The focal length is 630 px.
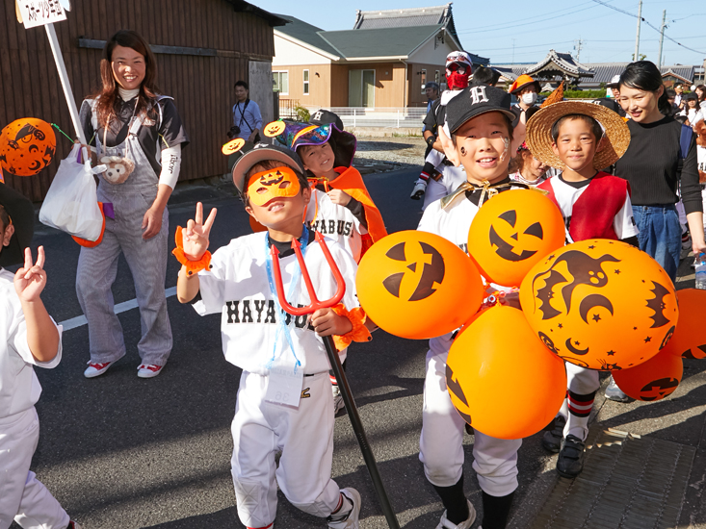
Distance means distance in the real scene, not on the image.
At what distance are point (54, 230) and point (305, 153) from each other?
6254 mm

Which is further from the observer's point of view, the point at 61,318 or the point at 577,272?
the point at 61,318

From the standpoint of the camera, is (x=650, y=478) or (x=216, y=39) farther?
(x=216, y=39)

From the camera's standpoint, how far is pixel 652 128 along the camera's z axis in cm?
407

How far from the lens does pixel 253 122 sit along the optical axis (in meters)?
12.7

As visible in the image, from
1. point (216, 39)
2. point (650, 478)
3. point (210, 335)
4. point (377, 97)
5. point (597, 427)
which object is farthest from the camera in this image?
point (377, 97)

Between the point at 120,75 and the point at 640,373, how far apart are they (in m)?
3.18

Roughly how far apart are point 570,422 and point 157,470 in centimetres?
216

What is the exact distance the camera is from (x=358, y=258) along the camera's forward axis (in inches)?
115

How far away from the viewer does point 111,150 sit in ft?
12.5

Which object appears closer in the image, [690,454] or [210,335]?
[690,454]

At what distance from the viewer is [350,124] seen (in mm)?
31303

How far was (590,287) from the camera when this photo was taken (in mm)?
1671

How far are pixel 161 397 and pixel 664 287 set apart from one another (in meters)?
3.08

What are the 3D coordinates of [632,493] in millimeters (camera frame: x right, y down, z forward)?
(1323, 1097, 3160)

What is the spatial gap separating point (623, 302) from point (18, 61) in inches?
408

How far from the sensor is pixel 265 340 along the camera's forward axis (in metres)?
2.42

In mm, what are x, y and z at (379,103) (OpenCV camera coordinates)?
(1488, -9237, 36476)

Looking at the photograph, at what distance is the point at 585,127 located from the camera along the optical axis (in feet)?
11.0

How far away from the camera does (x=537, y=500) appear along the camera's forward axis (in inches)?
122

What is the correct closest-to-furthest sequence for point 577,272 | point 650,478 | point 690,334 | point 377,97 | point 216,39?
point 577,272 < point 690,334 < point 650,478 < point 216,39 < point 377,97

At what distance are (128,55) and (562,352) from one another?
309cm

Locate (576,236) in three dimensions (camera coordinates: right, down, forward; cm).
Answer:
(110, -14, 327)
